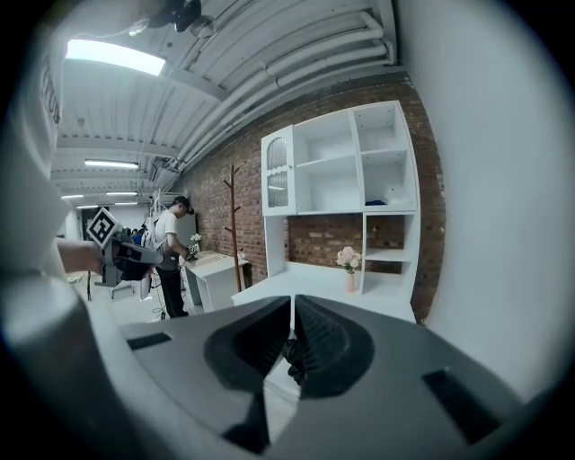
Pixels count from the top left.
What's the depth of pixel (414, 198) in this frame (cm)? 52.2
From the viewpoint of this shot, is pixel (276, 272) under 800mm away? No
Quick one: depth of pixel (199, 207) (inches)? 90.1
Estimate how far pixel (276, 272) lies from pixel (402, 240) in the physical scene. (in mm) 1005
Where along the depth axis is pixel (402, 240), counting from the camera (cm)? 78.5
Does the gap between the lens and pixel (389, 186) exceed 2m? No
